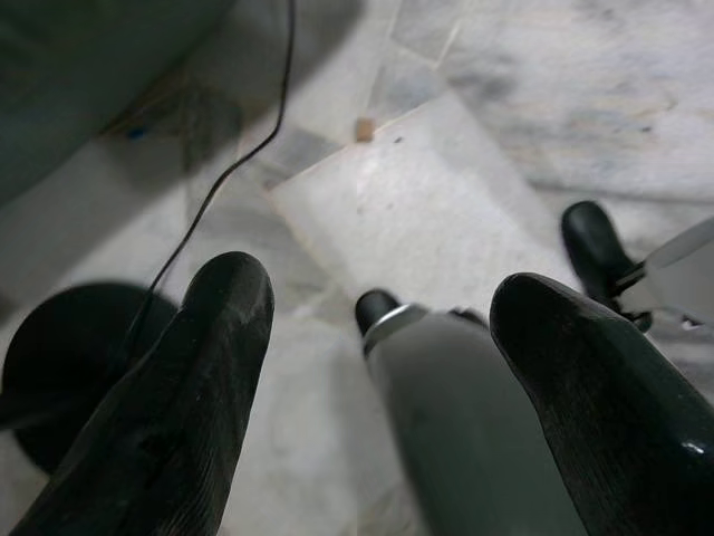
Based on this photo, what's the distance between pixel (617, 127) and pixel (138, 113)? [centimeters] Digits only. Answer: 64.9
Not the pixel distance, the real one: how far is pixel (314, 491) from pixel (343, 238)? [centimeters] Digits only. Answer: 35.3
Give me the depth of pixel (314, 491). [centimeters] Digits only. Answer: 62.8
Find the distance between pixel (299, 121) and pixel (600, 259). [centimeters] Digits only. Answer: 44.0
Find the distance between pixel (600, 259) and the camera. [centimeters] Digits only. Answer: 59.7
